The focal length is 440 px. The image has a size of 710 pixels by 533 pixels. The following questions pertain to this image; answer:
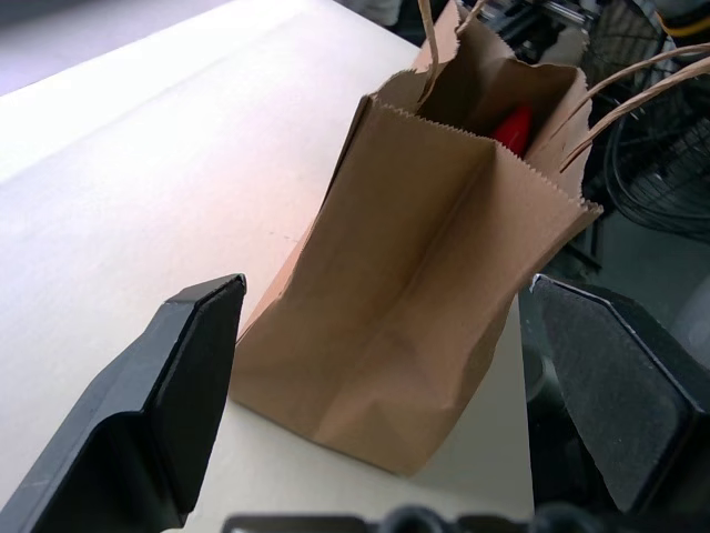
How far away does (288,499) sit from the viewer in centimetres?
18.2

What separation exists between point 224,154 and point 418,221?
0.683ft

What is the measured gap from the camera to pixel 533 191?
12.8 centimetres

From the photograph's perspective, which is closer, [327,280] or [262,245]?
[327,280]

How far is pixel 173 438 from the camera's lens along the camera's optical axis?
0.07m

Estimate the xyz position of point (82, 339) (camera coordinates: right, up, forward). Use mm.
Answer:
(-122, -32, 193)

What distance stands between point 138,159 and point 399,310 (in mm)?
205

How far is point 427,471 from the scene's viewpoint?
0.21 meters

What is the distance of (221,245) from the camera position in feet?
0.86

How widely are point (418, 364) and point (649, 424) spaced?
109mm

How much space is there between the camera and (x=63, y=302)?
20.0cm

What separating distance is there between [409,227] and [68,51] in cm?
31.8

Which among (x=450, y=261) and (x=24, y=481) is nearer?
(x=24, y=481)

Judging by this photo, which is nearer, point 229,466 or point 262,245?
point 229,466

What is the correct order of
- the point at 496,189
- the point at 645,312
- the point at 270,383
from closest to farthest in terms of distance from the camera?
the point at 645,312
the point at 496,189
the point at 270,383

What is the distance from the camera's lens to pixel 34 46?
12.12 inches

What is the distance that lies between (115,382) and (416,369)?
12.7cm

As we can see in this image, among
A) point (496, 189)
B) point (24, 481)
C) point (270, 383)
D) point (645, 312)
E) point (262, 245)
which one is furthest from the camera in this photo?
point (262, 245)

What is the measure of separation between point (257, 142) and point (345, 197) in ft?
0.72

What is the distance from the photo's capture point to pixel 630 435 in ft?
0.23

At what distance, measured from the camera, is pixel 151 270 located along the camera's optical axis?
0.23 metres

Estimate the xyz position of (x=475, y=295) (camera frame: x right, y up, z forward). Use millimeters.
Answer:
(40, -9, 147)

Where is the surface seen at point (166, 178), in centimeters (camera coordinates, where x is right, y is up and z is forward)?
(-12.0, 5.8, 27.8)
